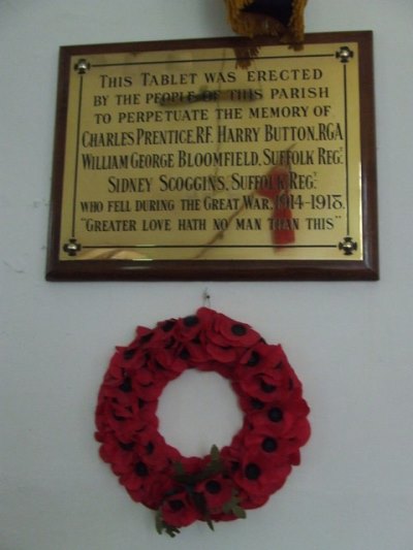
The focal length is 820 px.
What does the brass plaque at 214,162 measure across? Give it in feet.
1.8 feet
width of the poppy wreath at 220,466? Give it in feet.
1.1 feet
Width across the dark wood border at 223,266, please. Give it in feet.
1.8 feet
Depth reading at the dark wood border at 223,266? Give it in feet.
4.5 feet
